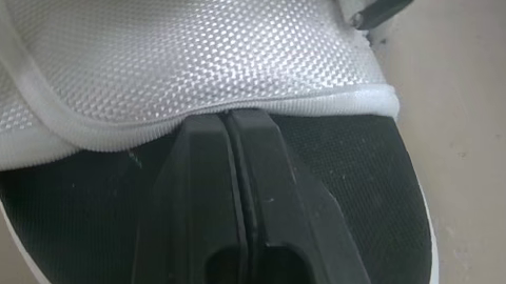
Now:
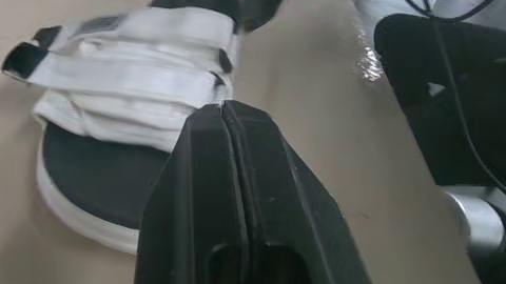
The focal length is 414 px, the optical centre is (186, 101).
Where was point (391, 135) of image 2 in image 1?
out of view
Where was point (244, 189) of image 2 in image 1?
on the gripper
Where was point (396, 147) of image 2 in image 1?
out of view
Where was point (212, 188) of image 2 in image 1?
on the gripper
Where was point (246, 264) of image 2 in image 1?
on the gripper
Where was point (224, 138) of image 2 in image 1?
on the gripper
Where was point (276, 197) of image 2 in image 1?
on the gripper
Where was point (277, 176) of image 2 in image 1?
on the gripper
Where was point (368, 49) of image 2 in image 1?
out of view
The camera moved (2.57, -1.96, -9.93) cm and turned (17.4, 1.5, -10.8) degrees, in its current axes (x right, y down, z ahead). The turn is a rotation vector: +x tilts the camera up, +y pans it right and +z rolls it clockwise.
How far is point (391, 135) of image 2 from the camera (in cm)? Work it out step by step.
In image 1: out of view, so can't triangulate
Depth: about 29.4 cm
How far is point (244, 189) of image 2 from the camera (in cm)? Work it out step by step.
In image 1: it moves with the camera, so can't triangulate
Depth: about 6.3 cm
